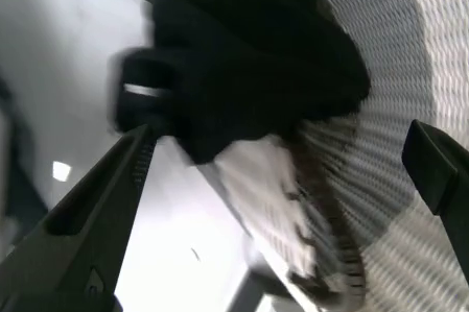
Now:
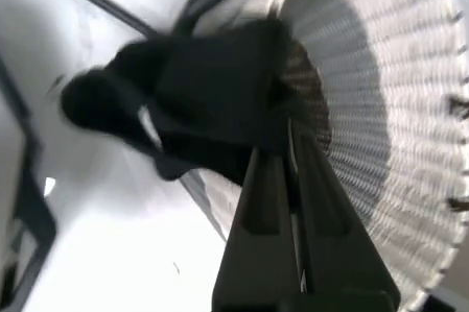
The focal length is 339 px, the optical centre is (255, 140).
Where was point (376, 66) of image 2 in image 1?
[418, 15]
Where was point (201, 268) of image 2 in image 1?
[221, 253]
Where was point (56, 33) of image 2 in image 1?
[44, 2]
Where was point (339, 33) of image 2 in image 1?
out of view
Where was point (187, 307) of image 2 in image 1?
[209, 293]
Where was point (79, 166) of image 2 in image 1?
[83, 150]
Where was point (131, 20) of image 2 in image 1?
out of view
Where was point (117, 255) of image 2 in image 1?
[131, 243]
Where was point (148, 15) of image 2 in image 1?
out of view
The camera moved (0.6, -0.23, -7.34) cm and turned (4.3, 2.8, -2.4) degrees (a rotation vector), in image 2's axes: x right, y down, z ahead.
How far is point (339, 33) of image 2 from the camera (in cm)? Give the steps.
Same point in image 1: out of view, so can't triangulate
Depth: about 53.6 cm
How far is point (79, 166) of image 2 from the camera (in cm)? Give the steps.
Same point in image 1: (83, 150)
Lens distortion: small
With the camera's turn undone = (83, 150) rotated by (-4.3, -2.8, 2.4) degrees = (60, 168)
Disparity in x = 60 - 79 = -19 px
Pixels from centre = 60 - 255 = -195 px
Depth = (focal length * move right - pixels from centre * move ahead) / disparity = (339 * 0.6 - (-195) * (-7.34)) / (-19) = (203.4 - 1431.3) / (-19) = -1227.9 / (-19) = 64.6 cm
